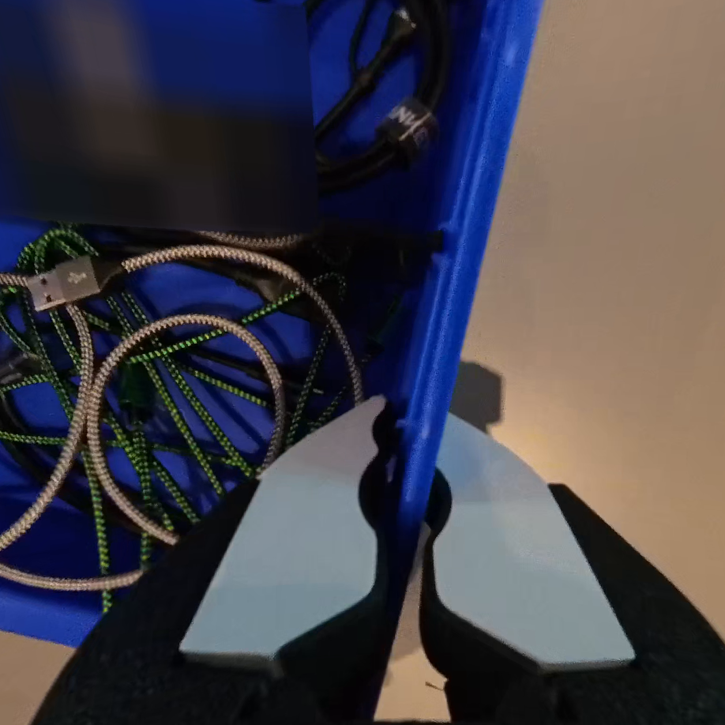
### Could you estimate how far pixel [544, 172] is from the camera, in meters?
Around 0.181 meters

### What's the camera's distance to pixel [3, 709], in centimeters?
Around 21.5 centimeters

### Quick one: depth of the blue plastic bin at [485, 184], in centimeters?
Around 9.3 centimeters

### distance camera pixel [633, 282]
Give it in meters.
Around 0.175 meters

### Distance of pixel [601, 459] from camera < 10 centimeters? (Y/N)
N

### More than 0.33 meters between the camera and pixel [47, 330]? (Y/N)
N

